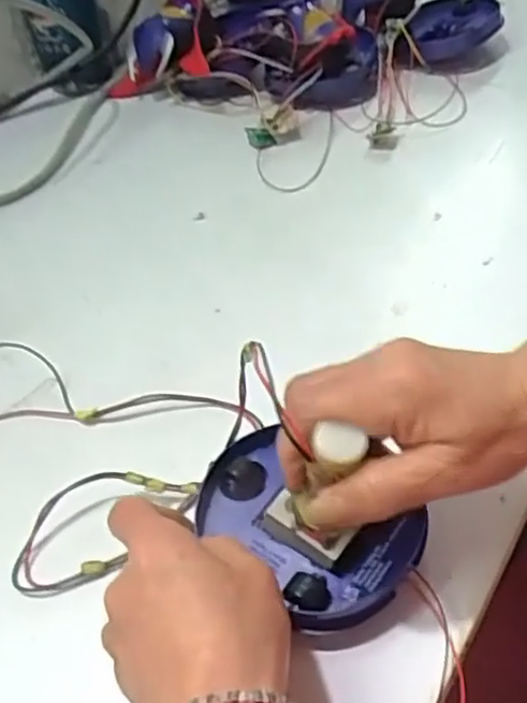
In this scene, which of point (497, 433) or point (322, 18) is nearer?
point (497, 433)

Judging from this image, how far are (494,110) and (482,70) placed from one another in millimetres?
66

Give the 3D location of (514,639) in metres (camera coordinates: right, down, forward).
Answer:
(0.174, 0.199, 0.484)

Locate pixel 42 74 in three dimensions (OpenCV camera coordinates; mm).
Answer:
(-212, -266, 759)

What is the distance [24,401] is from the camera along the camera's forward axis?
1.541 ft

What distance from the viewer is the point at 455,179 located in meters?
0.60

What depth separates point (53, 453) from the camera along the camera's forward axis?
441 mm

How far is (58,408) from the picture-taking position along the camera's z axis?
460 millimetres

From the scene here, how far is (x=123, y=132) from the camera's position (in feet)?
2.25

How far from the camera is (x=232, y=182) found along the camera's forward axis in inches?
23.86

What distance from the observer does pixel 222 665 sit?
252 mm

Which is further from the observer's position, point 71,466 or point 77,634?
point 71,466

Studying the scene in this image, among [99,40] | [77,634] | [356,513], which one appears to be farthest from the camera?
[99,40]

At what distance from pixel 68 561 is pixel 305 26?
511mm

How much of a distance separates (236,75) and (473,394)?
1.635 ft

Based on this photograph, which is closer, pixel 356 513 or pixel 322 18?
pixel 356 513

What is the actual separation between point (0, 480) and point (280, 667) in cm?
23.6

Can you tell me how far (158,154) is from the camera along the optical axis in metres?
0.66

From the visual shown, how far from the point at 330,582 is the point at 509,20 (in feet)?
2.12

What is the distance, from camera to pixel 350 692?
0.31 metres

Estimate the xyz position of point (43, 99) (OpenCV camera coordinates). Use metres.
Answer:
(-0.211, -0.242, 0.755)

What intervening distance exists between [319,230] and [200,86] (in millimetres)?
223

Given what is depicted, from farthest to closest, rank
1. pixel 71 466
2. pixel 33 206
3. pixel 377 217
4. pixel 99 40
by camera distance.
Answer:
pixel 99 40 > pixel 33 206 > pixel 377 217 > pixel 71 466
